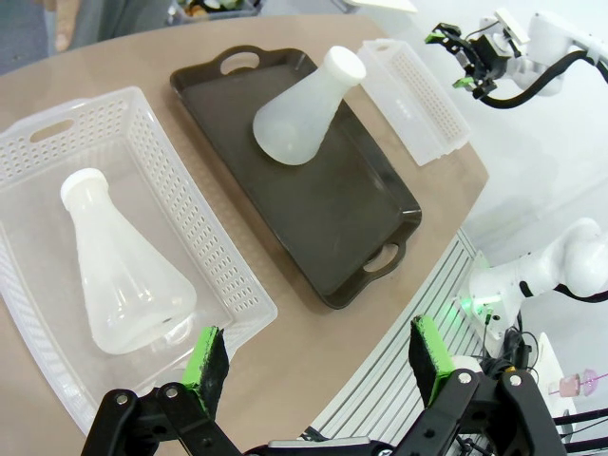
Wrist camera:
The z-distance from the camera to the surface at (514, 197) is 1.353 meters.
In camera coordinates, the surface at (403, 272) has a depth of 0.544 meters.
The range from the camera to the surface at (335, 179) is 0.530 meters.
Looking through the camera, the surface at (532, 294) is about 0.721 meters away.
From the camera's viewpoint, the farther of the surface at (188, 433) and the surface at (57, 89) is the surface at (57, 89).
